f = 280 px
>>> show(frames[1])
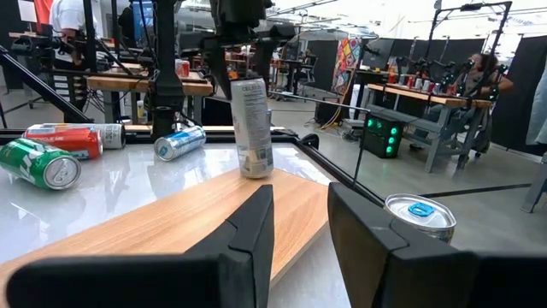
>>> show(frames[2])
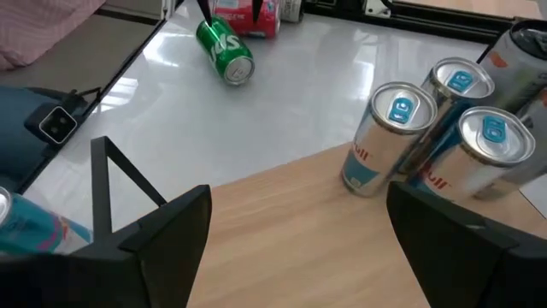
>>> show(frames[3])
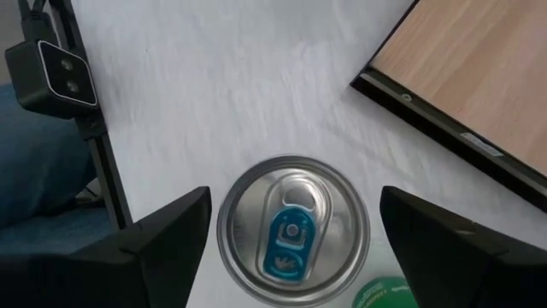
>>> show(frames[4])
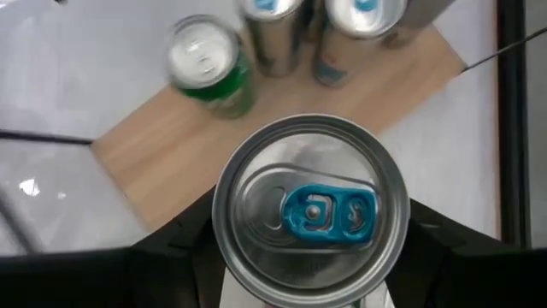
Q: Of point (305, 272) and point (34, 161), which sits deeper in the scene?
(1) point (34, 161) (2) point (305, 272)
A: 1
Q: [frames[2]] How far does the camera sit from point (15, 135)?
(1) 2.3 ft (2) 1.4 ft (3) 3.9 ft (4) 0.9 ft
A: 2
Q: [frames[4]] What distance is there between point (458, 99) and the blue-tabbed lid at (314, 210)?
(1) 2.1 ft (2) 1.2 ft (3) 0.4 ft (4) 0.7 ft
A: 2
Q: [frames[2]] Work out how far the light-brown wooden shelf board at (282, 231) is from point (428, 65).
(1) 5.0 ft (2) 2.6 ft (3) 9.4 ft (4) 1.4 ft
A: 4
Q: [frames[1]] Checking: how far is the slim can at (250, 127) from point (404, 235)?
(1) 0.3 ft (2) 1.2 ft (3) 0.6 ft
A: 2
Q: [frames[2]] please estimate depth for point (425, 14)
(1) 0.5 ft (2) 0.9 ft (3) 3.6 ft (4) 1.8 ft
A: 4
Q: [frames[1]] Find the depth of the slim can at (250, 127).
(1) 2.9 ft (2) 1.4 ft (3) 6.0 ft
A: 2
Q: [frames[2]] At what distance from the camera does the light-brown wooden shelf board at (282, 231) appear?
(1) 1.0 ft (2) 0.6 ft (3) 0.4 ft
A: 1
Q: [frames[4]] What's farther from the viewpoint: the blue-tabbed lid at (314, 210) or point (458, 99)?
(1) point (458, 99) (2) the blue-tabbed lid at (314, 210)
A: 1
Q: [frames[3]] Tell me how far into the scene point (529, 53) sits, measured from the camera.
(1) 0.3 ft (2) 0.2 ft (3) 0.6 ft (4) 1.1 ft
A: 3
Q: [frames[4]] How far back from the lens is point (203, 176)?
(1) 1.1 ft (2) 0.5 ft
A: 1
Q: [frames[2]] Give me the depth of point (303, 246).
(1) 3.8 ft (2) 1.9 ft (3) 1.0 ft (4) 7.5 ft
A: 3
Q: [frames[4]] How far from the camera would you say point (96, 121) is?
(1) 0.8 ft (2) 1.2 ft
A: 2
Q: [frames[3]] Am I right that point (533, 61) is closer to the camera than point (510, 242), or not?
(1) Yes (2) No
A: 2
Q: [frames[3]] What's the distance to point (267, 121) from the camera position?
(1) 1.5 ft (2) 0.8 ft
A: 2
